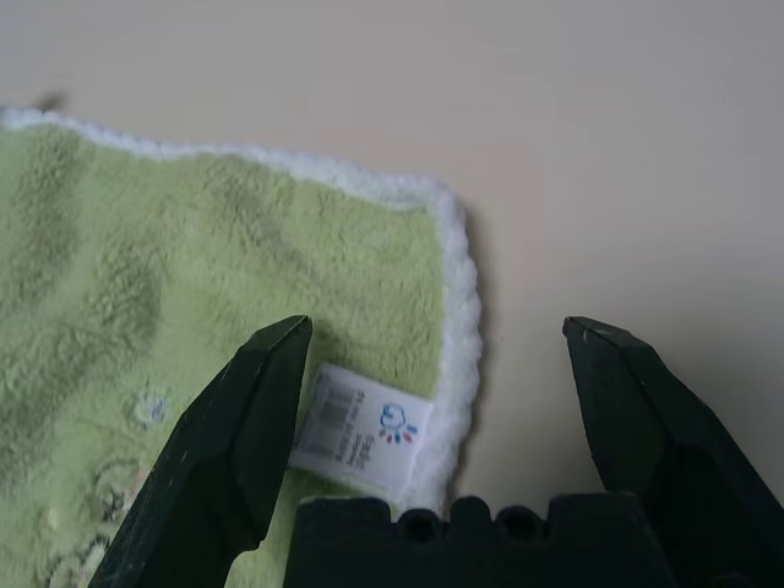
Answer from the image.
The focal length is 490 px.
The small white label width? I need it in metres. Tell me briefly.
0.032 meters or so.
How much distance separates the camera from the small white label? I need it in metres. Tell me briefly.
It's roughly 0.131 meters from the lens.
